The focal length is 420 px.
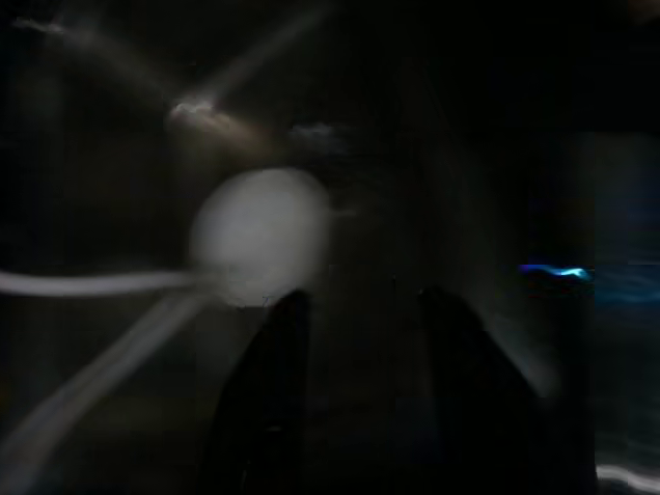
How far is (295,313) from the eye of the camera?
9.5 cm

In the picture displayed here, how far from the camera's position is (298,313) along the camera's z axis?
3.79 inches

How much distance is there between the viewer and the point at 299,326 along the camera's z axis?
0.301 ft

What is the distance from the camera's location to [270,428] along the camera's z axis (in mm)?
67

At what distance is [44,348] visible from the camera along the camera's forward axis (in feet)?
1.107

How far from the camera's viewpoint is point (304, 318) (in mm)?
98

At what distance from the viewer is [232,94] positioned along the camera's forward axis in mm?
526

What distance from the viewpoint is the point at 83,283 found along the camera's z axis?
0.262 m

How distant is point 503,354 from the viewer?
7.7cm
